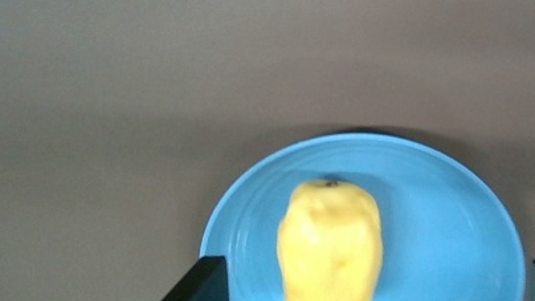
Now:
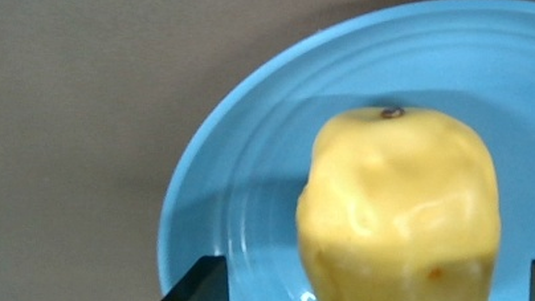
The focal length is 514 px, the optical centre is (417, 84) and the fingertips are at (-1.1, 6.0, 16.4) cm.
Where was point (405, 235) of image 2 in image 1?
[329, 243]
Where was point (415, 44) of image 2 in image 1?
[348, 148]
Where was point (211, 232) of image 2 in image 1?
[228, 238]
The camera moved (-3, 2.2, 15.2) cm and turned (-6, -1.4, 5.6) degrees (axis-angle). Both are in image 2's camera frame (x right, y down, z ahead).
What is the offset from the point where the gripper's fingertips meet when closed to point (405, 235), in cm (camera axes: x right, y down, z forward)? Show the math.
In image 1: (329, 243)
Lens distortion: small
Corrected for the turn = (329, 243) rotated by (6, 1.4, -5.6) degrees = (357, 192)
Disparity in x = 357 − 405 = -48 px
Pixels from centre = 357 − 417 = -60 px
Depth = (focal length × move right − pixels from centre × move ahead) ÷ disparity = (514 × (-3) − (-60) × 15.2) ÷ (-48) = (-1542 − (-912)) ÷ (-48) = -630 ÷ (-48) = 13.1 cm
Right of the camera = (x − centre x) × depth ÷ focal length = (405 − 417) × 13.1 ÷ 514 = -0.3 cm
Down from the camera = (y − centre y) × depth ÷ focal length = (235 − 84) × 13.1 ÷ 514 = 3.8 cm
From the fingertips = (right, down, depth) − fingertips = (-0.3, 3.8, 13.1) − (-1.1, 6.0, 16.4) = (0.8, -2.2, -3.3) cm
Between the fingers? no
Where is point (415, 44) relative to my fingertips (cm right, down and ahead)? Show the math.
In image 1: (348, 148)
Lens distortion: small
Corrected for the turn = (348, 148) rotated by (6, 1.4, -5.6) degrees = (365, 100)
Disparity in y = 100 − 44 = 56 px
Pixels from centre = 100 − 84 = 16 px
Depth = (focal length × move down − pixels from centre × move ahead) ÷ disparity = (514 × 2.2 − 16 × 15.2) ÷ 56 = (1130.8 − 243.2) ÷ 56 = 887.6 ÷ 56 = 15.8 cm
Right of the camera = (x − centre x) × depth ÷ focal length = (415 − 417) × 15.8 ÷ 514 = -0.1 cm
Down from the camera = (y − centre y) × depth ÷ focal length = (44 − 84) × 15.8 ÷ 514 = -1.2 cm
From the fingertips = (right, down, depth) − fingertips = (-0.1, -1.2, 15.8) − (-1.1, 6.0, 16.4) = (1.0, -7.2, -0.6) cm
Between the fingers? no
